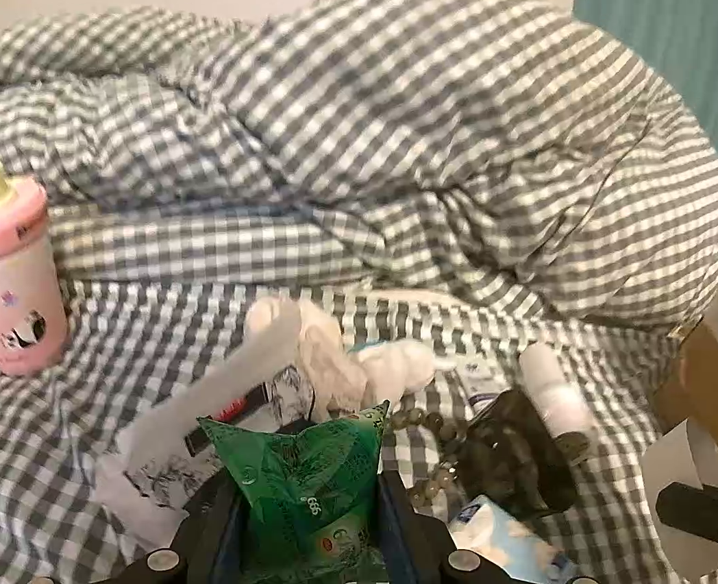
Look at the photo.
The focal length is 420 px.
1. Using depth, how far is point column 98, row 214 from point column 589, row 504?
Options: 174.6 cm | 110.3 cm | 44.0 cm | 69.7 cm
44.0 cm
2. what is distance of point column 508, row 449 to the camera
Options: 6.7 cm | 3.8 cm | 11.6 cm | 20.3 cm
20.3 cm
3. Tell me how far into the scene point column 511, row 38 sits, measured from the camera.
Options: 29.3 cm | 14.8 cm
29.3 cm
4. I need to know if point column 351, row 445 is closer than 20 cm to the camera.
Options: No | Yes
Yes
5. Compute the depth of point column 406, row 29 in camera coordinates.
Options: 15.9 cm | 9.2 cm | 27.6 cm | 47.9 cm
27.6 cm
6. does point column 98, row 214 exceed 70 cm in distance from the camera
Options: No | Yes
No
